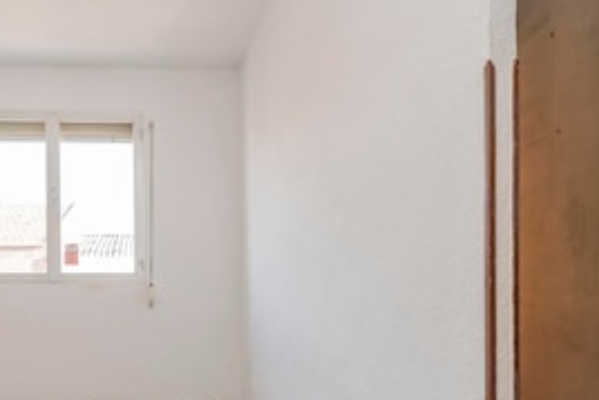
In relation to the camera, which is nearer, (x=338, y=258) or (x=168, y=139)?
(x=338, y=258)

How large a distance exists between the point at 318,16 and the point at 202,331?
2647mm

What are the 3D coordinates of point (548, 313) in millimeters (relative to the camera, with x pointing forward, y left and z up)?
(3293, -1155, -567)

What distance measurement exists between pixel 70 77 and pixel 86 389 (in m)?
2.36

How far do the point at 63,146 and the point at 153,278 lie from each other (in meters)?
1.22

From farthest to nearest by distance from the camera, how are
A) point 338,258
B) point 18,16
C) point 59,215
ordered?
point 59,215 → point 18,16 → point 338,258

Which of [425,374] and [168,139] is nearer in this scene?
[425,374]

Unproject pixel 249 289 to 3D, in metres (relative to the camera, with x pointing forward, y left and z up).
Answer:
(4.41, 0.36, -0.63)

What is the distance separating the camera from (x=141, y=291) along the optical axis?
4.63m

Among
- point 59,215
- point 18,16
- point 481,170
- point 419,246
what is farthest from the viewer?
point 59,215

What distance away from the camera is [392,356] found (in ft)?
6.36

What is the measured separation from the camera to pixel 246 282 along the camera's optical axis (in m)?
4.51

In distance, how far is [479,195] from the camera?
153 cm

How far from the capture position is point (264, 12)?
157 inches

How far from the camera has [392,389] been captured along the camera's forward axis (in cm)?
192

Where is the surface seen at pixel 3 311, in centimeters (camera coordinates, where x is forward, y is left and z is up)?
(435, 220, -81)

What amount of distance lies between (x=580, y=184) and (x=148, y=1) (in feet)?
7.98

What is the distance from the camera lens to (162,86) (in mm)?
4877

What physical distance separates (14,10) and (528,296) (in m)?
3.25

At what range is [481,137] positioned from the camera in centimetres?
153

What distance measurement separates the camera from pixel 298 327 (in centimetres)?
305

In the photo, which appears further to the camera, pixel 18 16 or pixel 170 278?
pixel 170 278

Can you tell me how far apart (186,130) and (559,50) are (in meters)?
2.55
